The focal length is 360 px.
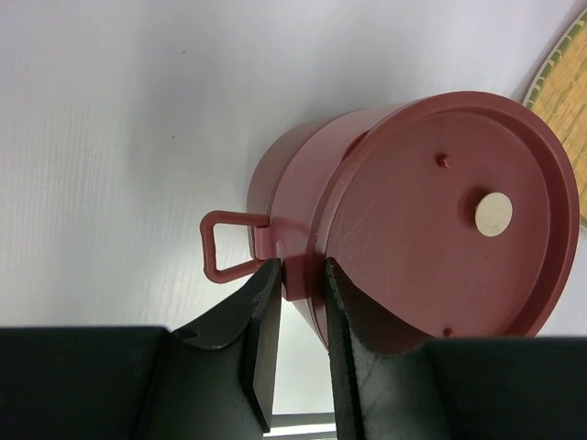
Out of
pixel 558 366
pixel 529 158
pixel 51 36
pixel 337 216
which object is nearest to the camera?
pixel 558 366

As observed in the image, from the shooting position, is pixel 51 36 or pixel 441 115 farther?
pixel 51 36

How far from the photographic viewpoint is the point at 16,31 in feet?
0.74

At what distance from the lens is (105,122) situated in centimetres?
25.0

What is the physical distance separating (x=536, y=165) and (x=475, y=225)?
4.4 cm

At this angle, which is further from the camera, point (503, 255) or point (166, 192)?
point (166, 192)

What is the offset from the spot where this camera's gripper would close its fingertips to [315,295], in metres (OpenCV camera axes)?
(0.006, 0.010, -0.008)

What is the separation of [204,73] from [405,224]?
0.636 feet

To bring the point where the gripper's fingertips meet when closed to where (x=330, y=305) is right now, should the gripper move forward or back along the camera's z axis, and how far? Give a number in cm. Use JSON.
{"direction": "back", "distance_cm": 4.0}

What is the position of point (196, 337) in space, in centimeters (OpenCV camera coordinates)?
(-2.0, 2.3, 7.1)

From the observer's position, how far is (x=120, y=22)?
0.24 metres

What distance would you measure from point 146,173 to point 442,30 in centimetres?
28.4

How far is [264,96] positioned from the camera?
281 millimetres

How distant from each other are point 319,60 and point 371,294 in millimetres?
210

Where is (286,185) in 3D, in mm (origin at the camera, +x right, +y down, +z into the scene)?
(-6, -18, 183)

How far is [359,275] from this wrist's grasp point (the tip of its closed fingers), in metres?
0.03

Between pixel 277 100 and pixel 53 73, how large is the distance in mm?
154

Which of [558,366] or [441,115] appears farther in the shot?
[441,115]

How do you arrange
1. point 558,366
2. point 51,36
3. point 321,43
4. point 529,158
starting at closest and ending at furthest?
point 558,366 → point 529,158 → point 51,36 → point 321,43

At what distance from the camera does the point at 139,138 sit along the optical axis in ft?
0.85

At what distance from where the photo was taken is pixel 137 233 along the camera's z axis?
0.27 metres

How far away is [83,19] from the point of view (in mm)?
234

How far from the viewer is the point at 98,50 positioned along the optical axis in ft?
0.79

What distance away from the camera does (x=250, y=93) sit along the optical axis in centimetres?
27.8

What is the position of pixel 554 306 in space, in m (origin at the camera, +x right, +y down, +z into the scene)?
(0.135, 0.045, 0.187)

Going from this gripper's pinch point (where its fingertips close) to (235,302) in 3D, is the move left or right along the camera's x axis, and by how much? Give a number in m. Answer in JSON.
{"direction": "left", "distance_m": 0.018}

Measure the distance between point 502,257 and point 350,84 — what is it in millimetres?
192
